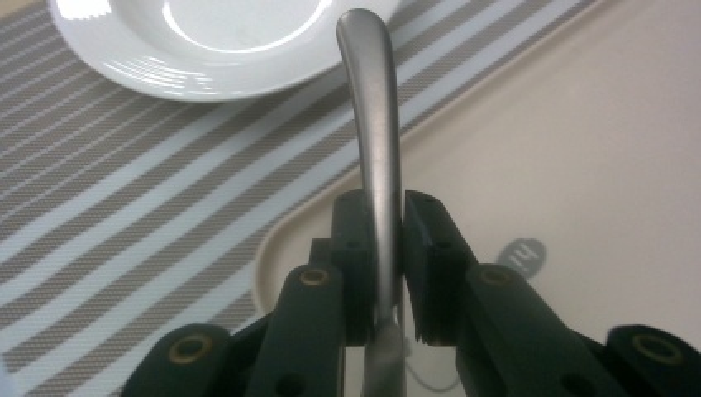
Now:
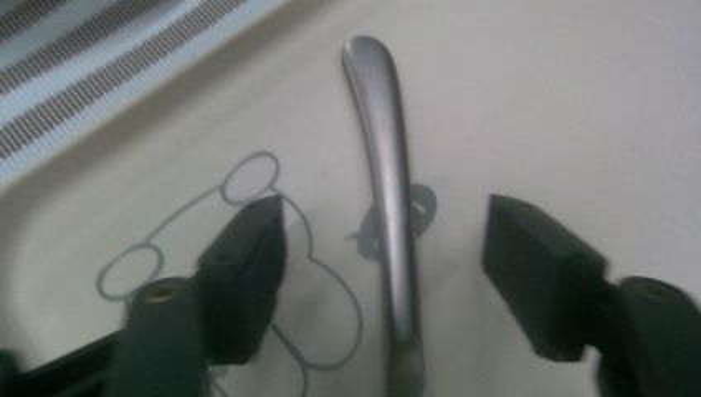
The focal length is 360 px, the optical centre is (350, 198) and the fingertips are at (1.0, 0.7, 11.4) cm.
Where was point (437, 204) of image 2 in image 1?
[545, 253]
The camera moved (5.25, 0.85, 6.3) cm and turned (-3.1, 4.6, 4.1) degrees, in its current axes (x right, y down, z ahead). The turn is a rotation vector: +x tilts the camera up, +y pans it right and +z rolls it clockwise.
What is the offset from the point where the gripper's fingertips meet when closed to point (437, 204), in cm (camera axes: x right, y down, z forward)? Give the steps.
Match in image 1: (545, 253)
Lens distortion: small
With the camera's turn undone = (545, 253) rotated by (3.1, -4.6, -4.1) degrees = (511, 219)
Shift in x = 511 - 437 = 74 px
Pixels from centre = 511 - 350 = 161 px
Depth = (focal length × move right - pixels from centre × move ahead) / shift = (360 × 5.25 - 161 × 6.3) / 74 = (1890 - 1014.3) / 74 = 875.7 / 74 = 11.8 cm
Right of the camera = (x - centre x) × depth / focal length = (437 - 350) × 11.8 / 360 = 2.9 cm
Down from the camera = (y - centre y) × depth / focal length = (204 - 198) × 11.8 / 360 = 0.2 cm
Offset = (right, down, depth) - fingertips = (2.9, 0.2, 11.8) - (1.0, 0.7, 11.4) = (1.9, -0.5, 0.4) cm
If I closed now, would that point be between the fingertips? maybe
